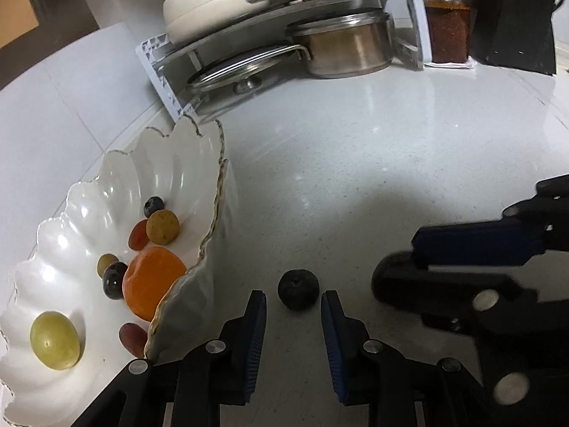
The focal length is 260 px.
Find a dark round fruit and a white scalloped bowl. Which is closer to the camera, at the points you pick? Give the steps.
Dark round fruit: pixel (298, 286), depth: about 13.2 cm
White scalloped bowl: pixel (183, 168), depth: about 20.3 cm
Depths: 13.2 < 20.3
Closer: dark round fruit
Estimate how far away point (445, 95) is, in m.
0.235
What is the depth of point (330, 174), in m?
0.199
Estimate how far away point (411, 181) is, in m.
0.169
